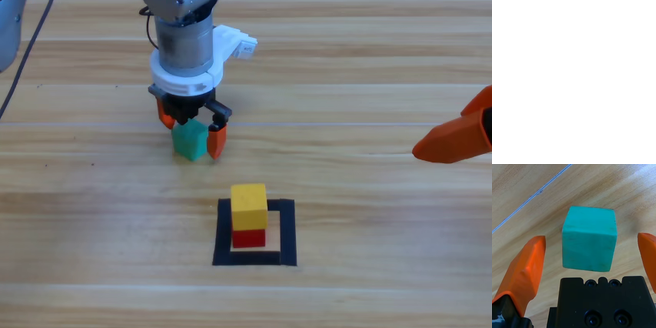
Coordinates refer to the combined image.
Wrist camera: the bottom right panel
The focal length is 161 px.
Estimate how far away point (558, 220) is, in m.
0.159
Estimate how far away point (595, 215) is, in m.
0.135
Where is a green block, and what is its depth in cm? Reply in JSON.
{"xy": [589, 238], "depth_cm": 11.8}
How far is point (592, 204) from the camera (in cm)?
14.6
